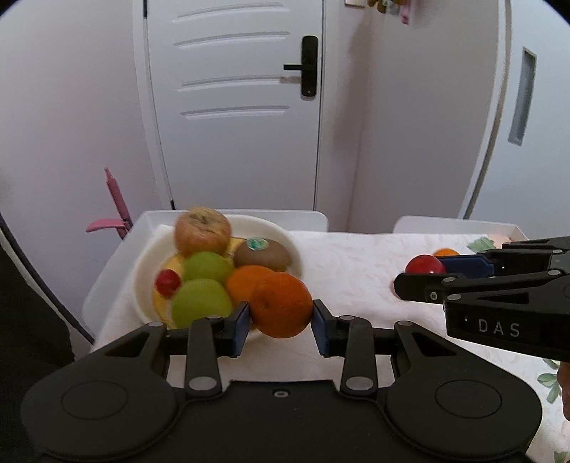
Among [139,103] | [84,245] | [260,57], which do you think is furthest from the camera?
[139,103]

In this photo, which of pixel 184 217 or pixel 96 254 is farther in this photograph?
pixel 96 254

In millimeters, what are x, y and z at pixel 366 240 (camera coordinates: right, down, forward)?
(122, -9, 369)

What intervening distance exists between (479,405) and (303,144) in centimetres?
121.4

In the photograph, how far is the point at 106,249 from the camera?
0.866m

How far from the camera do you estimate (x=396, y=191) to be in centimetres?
76.3

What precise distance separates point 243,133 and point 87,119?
26.95 inches

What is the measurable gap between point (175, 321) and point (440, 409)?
0.205 metres

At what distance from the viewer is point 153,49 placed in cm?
82.7

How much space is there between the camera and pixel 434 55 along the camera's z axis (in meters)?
0.413

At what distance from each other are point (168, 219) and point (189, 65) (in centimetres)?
94.2

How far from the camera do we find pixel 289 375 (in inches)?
8.76

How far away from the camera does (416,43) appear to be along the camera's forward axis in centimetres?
47.0

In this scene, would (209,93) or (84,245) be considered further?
(209,93)

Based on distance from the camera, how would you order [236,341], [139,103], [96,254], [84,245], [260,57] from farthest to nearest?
[139,103]
[260,57]
[96,254]
[84,245]
[236,341]

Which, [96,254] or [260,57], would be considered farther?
[260,57]

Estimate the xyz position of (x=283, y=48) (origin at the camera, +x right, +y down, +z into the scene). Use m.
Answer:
(0.009, -0.812, 0.862)

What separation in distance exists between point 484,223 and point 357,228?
897 millimetres

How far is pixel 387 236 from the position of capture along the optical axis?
0.375 meters

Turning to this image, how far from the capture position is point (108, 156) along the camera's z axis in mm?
832

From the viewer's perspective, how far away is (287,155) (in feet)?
3.884

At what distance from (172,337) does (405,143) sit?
30.21 inches

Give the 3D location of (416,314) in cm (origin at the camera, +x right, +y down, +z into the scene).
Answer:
(15.7, 7.8, 27.1)
